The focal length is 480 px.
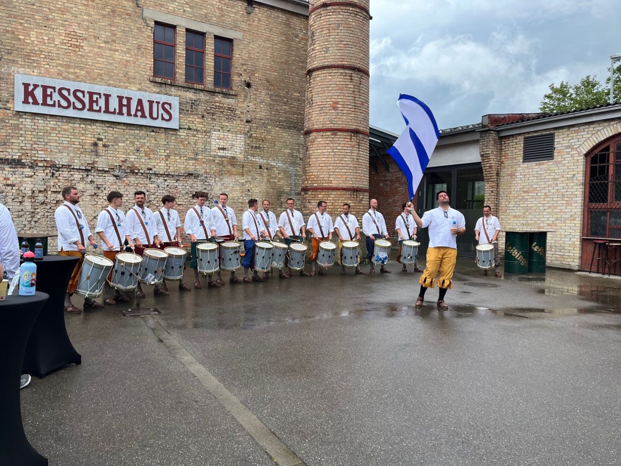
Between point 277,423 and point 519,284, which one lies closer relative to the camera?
point 277,423

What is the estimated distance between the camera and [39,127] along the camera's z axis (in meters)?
12.0

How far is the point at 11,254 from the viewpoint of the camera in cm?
435

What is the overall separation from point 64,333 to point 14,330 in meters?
2.16

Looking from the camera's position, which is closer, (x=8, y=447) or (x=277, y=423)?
(x=8, y=447)

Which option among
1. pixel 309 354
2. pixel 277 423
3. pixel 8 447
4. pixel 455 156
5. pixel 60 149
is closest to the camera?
pixel 8 447

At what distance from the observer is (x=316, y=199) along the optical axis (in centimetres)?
1439

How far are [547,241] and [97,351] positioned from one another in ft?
42.5

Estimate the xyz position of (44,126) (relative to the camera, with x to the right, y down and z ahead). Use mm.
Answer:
(-6724, -2679, 12062)

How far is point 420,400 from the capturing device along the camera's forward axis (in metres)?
4.20

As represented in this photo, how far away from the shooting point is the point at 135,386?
4445 millimetres

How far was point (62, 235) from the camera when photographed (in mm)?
7422

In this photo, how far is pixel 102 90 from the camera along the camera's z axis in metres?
12.8

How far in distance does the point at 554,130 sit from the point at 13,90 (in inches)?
578

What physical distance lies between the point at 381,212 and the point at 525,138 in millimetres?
6872

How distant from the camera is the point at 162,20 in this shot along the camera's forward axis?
13.8 m

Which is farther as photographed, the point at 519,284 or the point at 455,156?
the point at 455,156

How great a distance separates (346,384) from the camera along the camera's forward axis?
179 inches

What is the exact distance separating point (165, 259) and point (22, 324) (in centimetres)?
547

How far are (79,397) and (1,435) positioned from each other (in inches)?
50.5

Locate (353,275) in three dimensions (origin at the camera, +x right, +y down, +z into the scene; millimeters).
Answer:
(1109, 1082, 12227)

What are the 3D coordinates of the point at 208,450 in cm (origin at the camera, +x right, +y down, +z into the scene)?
(-70, 151, 330)

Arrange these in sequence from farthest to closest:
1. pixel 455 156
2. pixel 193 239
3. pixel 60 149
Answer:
pixel 455 156 → pixel 60 149 → pixel 193 239
